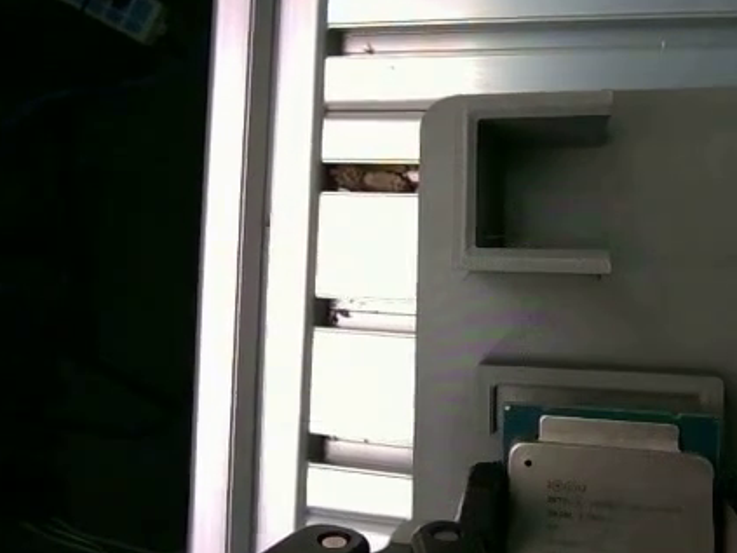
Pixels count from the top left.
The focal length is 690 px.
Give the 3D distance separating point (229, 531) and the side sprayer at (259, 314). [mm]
Not in frame

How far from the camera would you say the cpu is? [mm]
141

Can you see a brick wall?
No

